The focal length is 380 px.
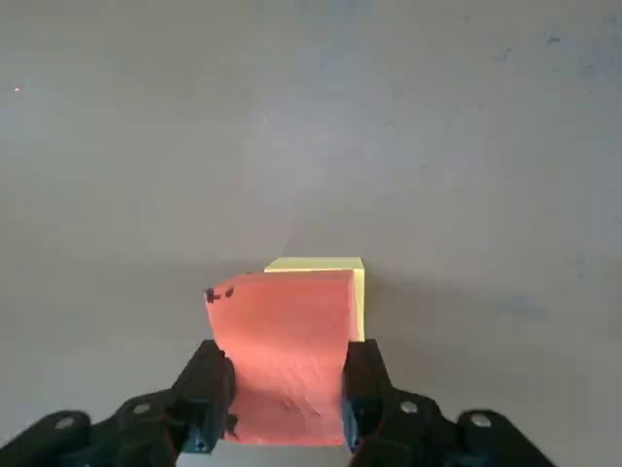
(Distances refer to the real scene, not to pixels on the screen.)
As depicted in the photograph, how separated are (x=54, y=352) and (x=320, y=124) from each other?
0.279 metres

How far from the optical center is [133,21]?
278 mm

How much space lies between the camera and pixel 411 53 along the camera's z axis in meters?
0.268

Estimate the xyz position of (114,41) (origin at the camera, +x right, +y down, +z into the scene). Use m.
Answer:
(-0.150, -0.148, 0.280)

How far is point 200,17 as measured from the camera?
10.83 inches

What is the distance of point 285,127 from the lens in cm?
27.7

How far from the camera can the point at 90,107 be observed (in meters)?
0.285

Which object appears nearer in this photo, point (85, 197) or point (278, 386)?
point (278, 386)

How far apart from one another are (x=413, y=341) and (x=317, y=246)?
0.336 feet

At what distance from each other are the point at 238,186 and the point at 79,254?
0.457 feet

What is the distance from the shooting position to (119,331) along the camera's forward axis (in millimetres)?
297

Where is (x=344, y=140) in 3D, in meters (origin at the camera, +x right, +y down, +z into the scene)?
(0.022, -0.071, 0.275)

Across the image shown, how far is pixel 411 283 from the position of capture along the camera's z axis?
0.280 metres

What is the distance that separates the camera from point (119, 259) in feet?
0.960

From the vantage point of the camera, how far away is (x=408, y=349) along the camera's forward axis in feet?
0.933

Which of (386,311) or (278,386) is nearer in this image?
(278,386)

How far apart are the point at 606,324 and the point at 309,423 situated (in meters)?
0.265

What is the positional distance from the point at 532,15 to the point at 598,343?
24.2cm

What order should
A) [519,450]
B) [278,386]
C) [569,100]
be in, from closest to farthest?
[519,450]
[278,386]
[569,100]

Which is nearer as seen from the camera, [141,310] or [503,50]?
[503,50]

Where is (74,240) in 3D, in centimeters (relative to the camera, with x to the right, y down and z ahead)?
(-18.9, 0.3, 29.4)

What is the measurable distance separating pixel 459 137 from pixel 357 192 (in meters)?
0.083

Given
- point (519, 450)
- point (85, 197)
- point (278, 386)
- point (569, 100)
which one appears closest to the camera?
point (519, 450)
